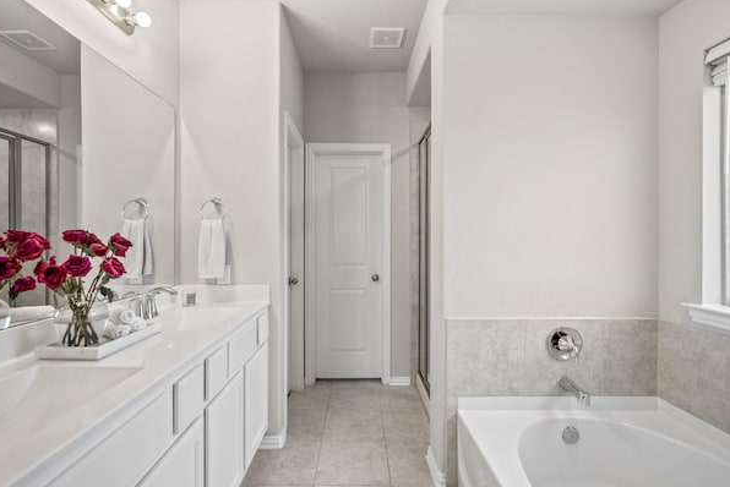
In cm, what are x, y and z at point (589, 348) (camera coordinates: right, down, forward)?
(108, 50, 203)

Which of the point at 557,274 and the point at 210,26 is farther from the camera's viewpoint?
the point at 210,26

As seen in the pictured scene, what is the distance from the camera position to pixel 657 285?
204 cm

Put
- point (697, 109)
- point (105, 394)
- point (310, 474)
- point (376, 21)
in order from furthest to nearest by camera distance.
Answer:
point (376, 21), point (310, 474), point (697, 109), point (105, 394)

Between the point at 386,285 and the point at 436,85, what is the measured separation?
1.78 meters

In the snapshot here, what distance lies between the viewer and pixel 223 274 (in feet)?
7.57

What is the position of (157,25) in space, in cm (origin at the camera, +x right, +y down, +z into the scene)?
(-109, -115, 219)

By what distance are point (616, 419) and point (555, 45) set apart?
69.1 inches

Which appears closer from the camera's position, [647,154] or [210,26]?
[647,154]

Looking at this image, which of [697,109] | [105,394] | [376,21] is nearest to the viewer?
[105,394]

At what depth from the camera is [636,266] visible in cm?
204

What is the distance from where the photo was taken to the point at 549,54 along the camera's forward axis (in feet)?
6.59

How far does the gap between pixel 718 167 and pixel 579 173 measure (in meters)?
0.52

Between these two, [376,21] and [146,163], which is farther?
[376,21]

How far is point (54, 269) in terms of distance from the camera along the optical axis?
1.24 m

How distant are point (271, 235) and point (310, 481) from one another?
1313mm

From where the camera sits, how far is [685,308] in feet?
6.15

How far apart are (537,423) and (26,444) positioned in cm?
183

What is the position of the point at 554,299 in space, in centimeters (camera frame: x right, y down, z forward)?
(91, 27, 203)

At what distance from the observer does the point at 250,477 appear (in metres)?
2.16

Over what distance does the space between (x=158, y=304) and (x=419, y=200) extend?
6.81 feet

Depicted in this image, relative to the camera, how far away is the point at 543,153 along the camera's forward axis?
2014mm

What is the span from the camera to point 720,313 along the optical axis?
1650 mm
